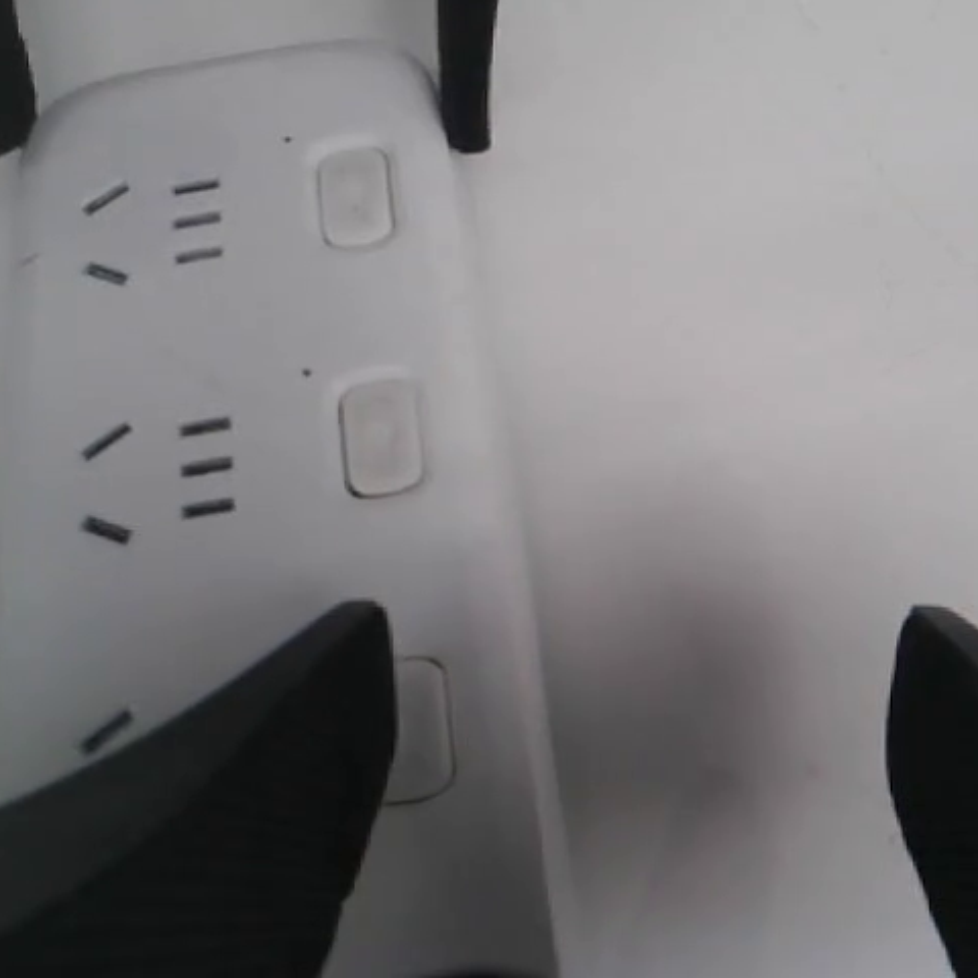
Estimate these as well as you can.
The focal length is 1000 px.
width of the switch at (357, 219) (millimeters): 11
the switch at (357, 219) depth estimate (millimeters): 158
